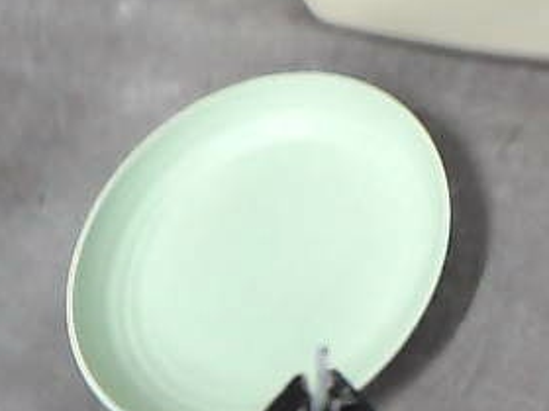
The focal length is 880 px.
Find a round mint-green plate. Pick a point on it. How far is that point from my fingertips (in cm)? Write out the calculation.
Where the fingertips would meet: pixel (318, 396), depth ≈ 13.4 cm
Round mint-green plate: pixel (271, 229), depth ≈ 44.1 cm
Forward = object depth − fingertip depth = 44.1 − 13.4 = 30.7 cm
Right of the fingertips ≈ -2.4 cm
Down from the fingertips ≈ -2.4 cm
Distance = √(forward² + right² + down²) = √(30.7² + (-2.4)² + (-2.4)²) = 30.9 cm
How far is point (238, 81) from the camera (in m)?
0.510
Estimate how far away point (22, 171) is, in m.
0.542
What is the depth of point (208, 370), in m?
0.413
